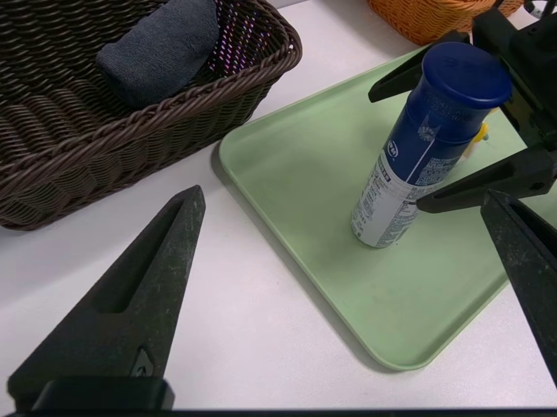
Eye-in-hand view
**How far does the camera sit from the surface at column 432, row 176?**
9.1 inches.

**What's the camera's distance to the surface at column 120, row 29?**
15.1 inches.

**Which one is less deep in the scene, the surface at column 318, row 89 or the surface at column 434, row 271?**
The surface at column 434, row 271.

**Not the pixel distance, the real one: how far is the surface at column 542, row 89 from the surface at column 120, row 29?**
14.6 inches.

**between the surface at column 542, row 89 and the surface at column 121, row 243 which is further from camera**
The surface at column 121, row 243.

